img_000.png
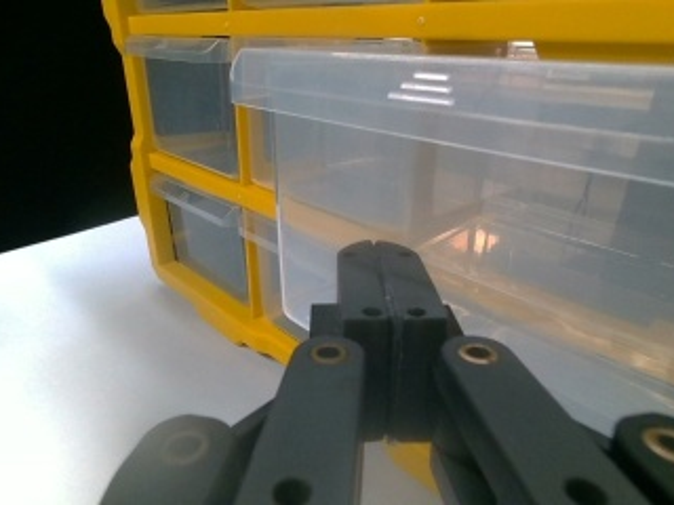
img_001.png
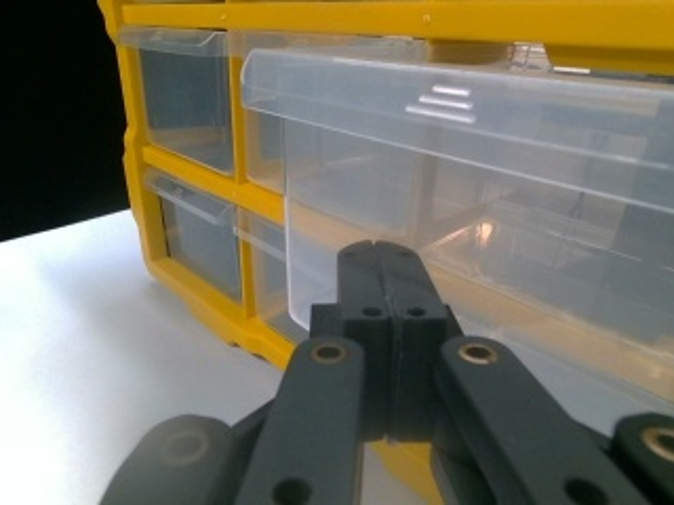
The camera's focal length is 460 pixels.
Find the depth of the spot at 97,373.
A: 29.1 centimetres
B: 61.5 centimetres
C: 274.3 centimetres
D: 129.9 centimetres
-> A
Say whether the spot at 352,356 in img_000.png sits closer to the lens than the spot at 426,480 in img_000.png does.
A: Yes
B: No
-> A
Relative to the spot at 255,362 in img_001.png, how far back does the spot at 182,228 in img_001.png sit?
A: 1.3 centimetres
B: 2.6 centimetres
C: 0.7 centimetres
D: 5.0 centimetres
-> D
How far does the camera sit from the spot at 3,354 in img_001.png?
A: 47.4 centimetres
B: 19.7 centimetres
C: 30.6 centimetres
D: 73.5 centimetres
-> C
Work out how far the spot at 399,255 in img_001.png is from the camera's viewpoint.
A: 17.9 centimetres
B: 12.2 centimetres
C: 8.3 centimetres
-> B
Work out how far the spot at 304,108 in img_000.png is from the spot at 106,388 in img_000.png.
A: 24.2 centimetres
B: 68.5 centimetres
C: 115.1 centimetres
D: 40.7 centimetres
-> A
